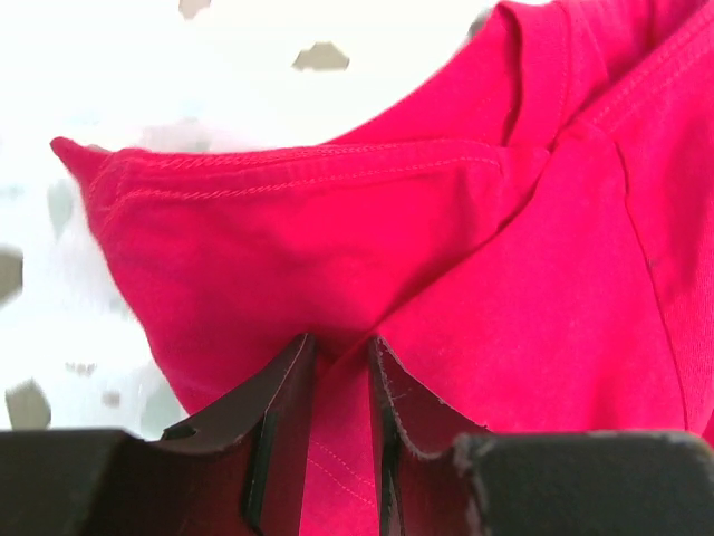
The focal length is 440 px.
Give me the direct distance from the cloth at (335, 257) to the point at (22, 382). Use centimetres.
10.1 centimetres
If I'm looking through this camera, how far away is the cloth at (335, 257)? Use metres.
0.142 metres
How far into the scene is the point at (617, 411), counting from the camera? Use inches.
7.0 inches
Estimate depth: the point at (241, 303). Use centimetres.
13.8 centimetres
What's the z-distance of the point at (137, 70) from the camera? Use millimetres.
121 millimetres
